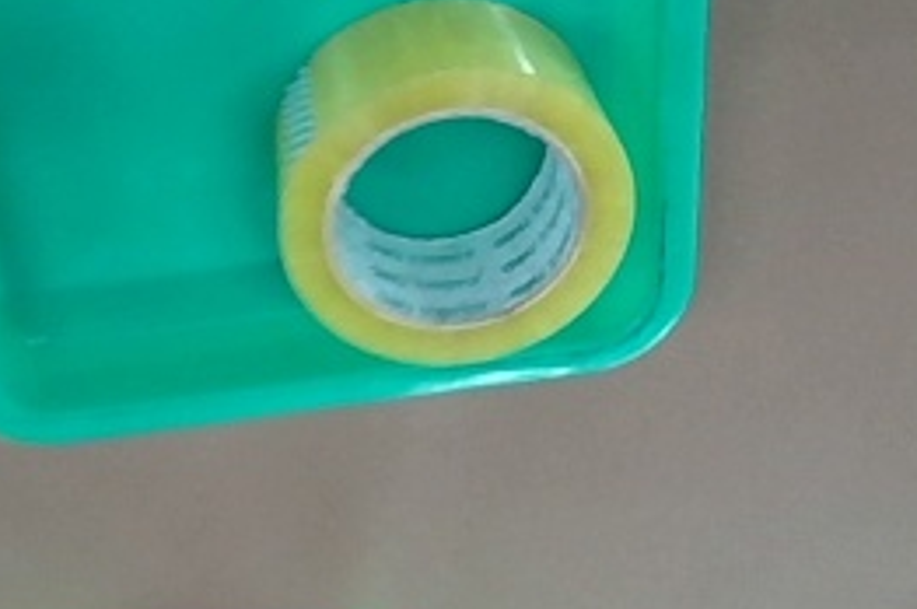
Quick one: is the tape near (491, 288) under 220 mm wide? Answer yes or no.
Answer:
yes
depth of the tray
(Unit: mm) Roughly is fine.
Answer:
442
